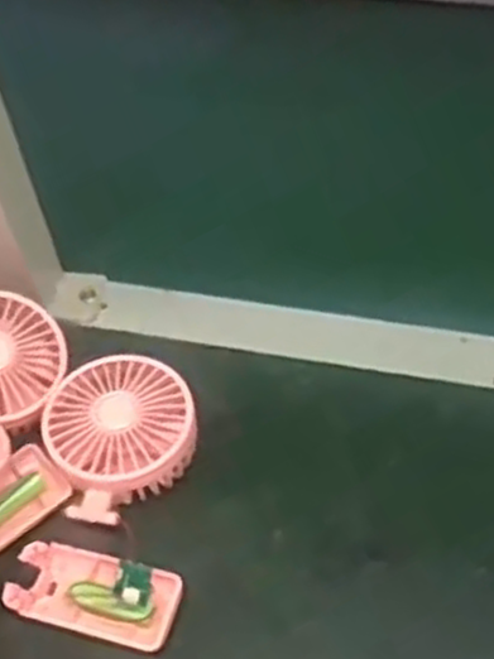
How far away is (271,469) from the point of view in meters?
0.564

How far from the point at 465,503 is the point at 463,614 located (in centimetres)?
7.1

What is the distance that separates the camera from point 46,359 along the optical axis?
0.608m

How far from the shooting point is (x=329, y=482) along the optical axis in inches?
21.92

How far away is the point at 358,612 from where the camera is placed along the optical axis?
49.7cm

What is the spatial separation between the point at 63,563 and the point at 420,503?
8.18 inches

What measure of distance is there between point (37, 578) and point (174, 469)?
100mm

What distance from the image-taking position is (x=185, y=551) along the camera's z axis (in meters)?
0.533

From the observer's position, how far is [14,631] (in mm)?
501

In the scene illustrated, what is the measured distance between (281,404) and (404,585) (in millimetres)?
141

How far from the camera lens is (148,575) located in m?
0.505

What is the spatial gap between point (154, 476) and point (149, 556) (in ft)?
0.149

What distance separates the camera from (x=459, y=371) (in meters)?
0.612

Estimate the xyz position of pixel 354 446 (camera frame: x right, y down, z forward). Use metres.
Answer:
(0.065, 0.071, 0.571)

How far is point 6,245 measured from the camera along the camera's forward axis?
0.587m

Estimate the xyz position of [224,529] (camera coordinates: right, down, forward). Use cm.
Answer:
(-1.3, 11.6, 54.1)

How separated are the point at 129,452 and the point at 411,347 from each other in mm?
204

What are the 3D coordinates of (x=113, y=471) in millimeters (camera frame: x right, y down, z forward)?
(-75, 81, 529)
